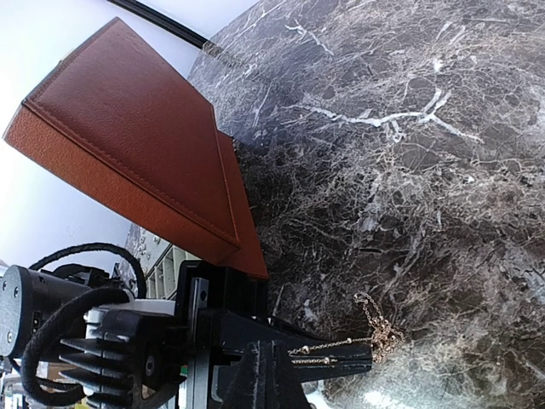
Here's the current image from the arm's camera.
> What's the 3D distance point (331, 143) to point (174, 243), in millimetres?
156 millimetres
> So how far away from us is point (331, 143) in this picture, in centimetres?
25.0 centimetres
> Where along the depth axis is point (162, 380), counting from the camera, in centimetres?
9.0 centimetres
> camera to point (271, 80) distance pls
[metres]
0.373 metres
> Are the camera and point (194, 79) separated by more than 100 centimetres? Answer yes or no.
no
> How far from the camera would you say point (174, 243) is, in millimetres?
189 millimetres
